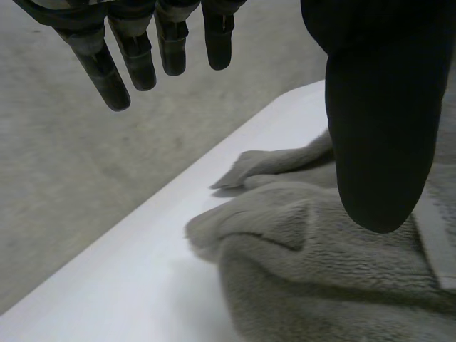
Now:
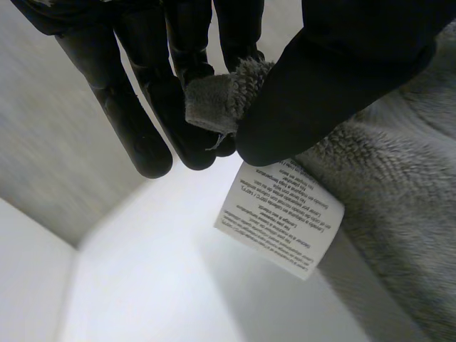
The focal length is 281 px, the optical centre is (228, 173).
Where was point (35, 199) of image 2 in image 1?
out of view
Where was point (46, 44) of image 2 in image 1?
out of view
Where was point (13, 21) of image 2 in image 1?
out of view
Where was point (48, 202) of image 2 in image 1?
out of view
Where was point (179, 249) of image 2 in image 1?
out of view
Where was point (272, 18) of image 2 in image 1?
[139, 155]
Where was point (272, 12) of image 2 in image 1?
[139, 150]
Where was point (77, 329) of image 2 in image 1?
out of view
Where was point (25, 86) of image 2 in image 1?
out of view
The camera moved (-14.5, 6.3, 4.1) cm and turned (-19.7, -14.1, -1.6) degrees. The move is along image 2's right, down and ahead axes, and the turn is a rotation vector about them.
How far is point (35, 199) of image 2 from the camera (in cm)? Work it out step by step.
Match in image 1: out of view, so can't triangulate
Estimated depth ≈ 56.8 cm
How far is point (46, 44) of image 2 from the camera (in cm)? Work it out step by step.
Match in image 1: out of view, so can't triangulate
Estimated depth ≈ 49.6 cm
